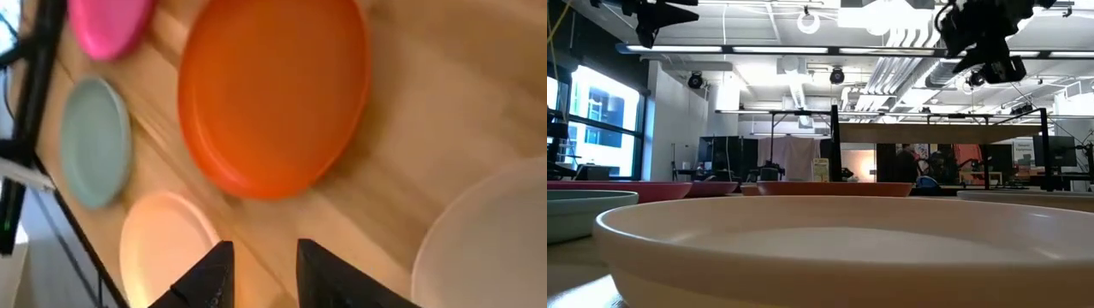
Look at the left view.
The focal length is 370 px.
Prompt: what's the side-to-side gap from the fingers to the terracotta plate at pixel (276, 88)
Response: 2.9 cm right

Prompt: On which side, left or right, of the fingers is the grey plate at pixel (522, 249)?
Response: Right

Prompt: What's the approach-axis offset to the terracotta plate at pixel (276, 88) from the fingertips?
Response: 24.3 cm

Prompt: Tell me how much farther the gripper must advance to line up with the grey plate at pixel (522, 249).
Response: 10.3 cm

